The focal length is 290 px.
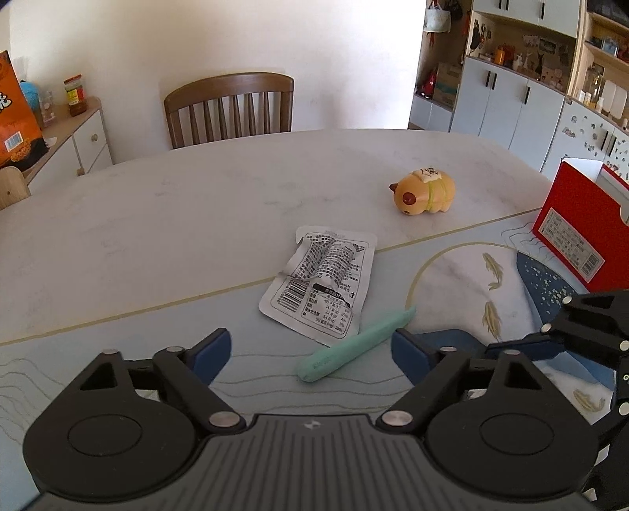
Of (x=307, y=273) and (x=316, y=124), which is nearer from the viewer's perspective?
(x=307, y=273)

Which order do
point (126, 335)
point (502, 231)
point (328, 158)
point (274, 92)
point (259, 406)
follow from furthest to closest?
point (274, 92)
point (328, 158)
point (502, 231)
point (126, 335)
point (259, 406)

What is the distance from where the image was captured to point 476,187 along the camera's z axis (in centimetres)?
36.7

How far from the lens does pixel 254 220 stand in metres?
0.28

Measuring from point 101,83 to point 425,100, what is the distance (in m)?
2.73

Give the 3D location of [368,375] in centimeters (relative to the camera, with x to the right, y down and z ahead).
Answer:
(3.6, 7.1, 17.2)

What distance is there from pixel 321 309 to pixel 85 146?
0.83 m

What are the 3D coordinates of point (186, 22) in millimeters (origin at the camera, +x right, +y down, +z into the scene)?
(-404, -772, 649)

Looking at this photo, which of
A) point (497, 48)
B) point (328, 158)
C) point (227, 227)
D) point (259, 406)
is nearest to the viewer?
point (259, 406)

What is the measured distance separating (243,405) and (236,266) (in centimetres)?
11.5

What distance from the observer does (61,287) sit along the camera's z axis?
0.654 feet

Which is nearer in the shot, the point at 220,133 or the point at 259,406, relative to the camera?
the point at 259,406

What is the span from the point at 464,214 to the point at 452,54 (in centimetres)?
276.2

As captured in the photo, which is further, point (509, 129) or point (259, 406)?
point (509, 129)

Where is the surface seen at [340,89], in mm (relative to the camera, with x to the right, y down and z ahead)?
(116, -681, 1026)

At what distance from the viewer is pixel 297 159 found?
1.239 feet

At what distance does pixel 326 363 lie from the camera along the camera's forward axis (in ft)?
0.56

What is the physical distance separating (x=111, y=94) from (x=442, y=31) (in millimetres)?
2861

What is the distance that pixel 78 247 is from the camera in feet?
0.78

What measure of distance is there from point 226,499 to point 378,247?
241 millimetres

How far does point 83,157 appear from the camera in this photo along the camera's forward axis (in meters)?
0.58

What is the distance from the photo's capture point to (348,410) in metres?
0.15

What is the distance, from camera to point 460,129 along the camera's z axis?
85.59 inches
